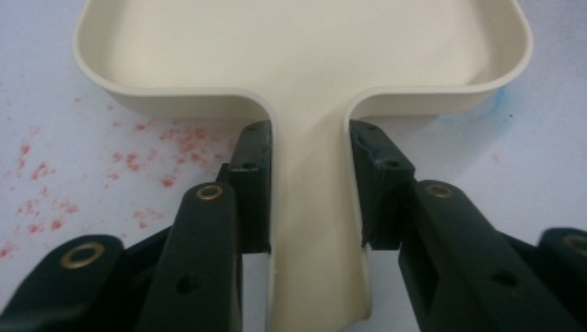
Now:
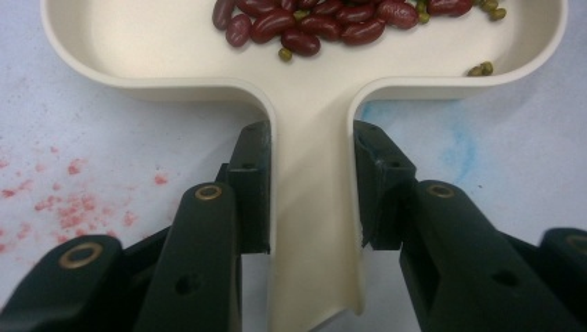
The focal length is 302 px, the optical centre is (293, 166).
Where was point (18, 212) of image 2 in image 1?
[147, 142]
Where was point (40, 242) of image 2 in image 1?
[164, 164]
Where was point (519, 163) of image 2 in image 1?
[542, 98]
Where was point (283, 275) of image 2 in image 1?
moved
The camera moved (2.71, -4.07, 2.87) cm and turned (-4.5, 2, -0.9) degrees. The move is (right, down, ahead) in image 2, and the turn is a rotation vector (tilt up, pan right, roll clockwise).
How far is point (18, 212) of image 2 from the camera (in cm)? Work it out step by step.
In image 1: (147, 142)
Lens distortion: small
Corrected for the turn = (147, 142) rotated by (4.5, -2, 0.9) degrees = (133, 115)
Disparity in x = 133 - 18 = 115 px
Pixels from centre = 133 - 293 = -160 px
Depth = (focal length * move right - pixels from centre * move ahead) / disparity = (302 * 2.71 - (-160) * 2.87) / 115 = (818.42 - (-459.2)) / 115 = 1277.62 / 115 = 11.1 cm
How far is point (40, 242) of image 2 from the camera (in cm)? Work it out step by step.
In image 1: (164, 164)
Lens distortion: small
Corrected for the turn = (164, 164) rotated by (4.5, -2, 0.9) degrees = (151, 138)
Disparity in x = 151 - 40 = 111 px
Pixels from centre = 151 - 293 = -142 px
Depth = (focal length * move right - pixels from centre * move ahead) / disparity = (302 * 2.71 - (-142) * 2.87) / 111 = (818.42 - (-407.54)) / 111 = 1225.96 / 111 = 11.0 cm
